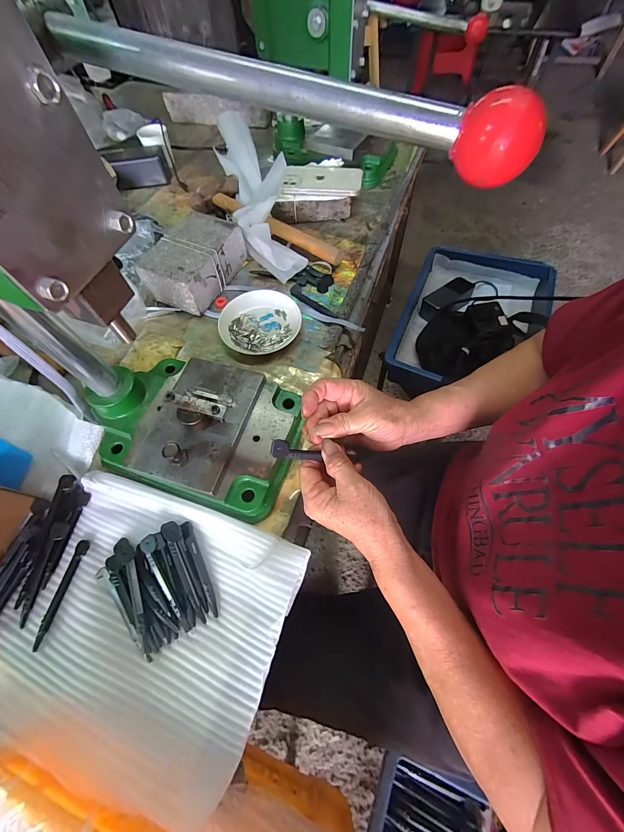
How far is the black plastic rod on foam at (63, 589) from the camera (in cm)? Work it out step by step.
Edges: (85, 540), (32, 651)
Physical span: about 12.6 cm
Span in pixels = sqrt((85 - 32)^2 + (651 - 540)^2) = 123 px
Focal length: about 320 px
Distance from the camera = focal length * physical span / span in pixels = 320 * 12.6 / 123 = 32.8 cm
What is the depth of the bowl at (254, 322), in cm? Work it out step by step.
Edges: (217, 323), (301, 323)
Physical span: about 12.6 cm
Span in pixels = 301 - 217 = 84 px
Distance from the camera = focal length * physical span / span in pixels = 320 * 12.6 / 84 = 48.0 cm
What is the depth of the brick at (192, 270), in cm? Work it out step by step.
Edges: (156, 301), (234, 224)
Physical span: about 17.4 cm
Span in pixels = sqrt((234 - 156)^2 + (301 - 224)^2) = 110 px
Distance from the camera = focal length * physical span / span in pixels = 320 * 17.4 / 110 = 50.6 cm
